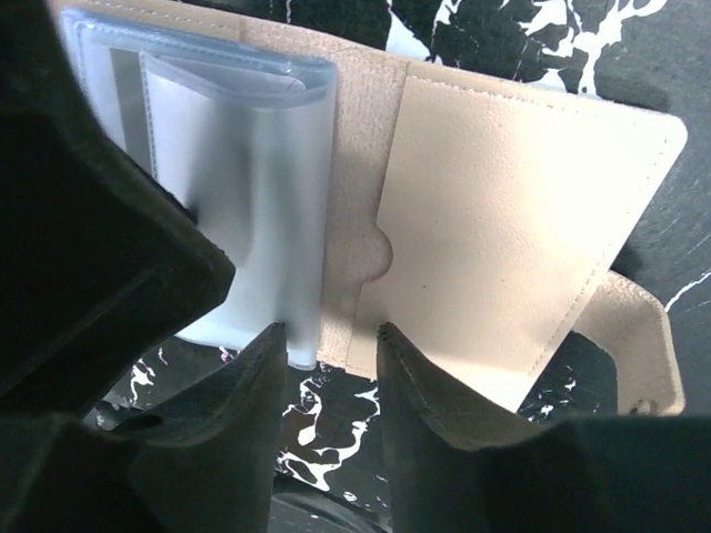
Determine whether point x=119, y=179 is positioned at a distance of less than 8 cm from the camera. (Y/N)

Y

How far are point x=34, y=315 and point x=97, y=376 from each other, in cm? Number only.

2.5

Estimate how far point x=672, y=404 lies from point x=189, y=416 in the physical scene. (in cm) Number only.

9.7

depth of point x=189, y=416
(in cm) Number only.

7.6

Hey, which is nearer the camera, point x=34, y=315 or point x=609, y=34?

point x=34, y=315

